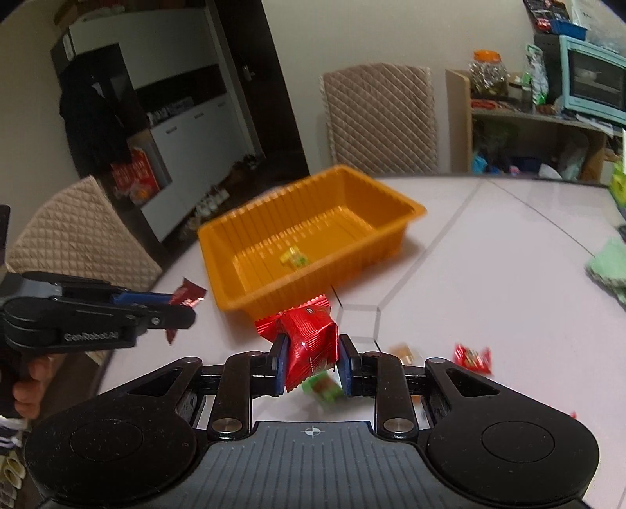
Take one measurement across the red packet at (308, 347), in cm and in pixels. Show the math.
Actual size ≈ 3.3 cm
Edge pixels: (289, 309), (320, 370)
Size in pixels = √((320 - 289)² + (370 - 309)²) = 68 px
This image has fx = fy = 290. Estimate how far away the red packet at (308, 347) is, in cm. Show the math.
Distance from the camera = focal length · actual size / size in pixels = 290 · 3.3 / 68 = 14.1 cm
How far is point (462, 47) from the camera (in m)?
0.840
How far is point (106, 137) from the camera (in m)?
1.623
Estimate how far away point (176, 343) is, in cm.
35.7
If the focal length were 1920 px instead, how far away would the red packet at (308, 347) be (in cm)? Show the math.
Distance from the camera = focal length · actual size / size in pixels = 1920 · 3.3 / 68 = 93.2 cm
